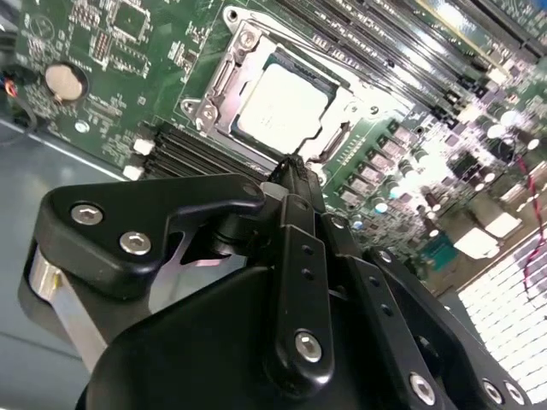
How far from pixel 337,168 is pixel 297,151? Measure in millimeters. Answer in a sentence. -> Going straight from pixel 297,151 to pixel 337,168 covers 33mm.
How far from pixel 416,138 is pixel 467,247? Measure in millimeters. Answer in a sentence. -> Going straight from pixel 467,247 to pixel 416,138 covers 79mm.
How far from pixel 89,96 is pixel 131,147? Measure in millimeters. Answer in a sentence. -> Going straight from pixel 131,147 to pixel 89,96 covers 38mm.
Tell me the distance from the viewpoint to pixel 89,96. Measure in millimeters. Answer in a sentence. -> Pixel 89,96 lies at roughly 202mm from the camera.
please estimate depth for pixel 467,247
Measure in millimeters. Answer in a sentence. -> Measured from the camera, pixel 467,247 is 219mm away.
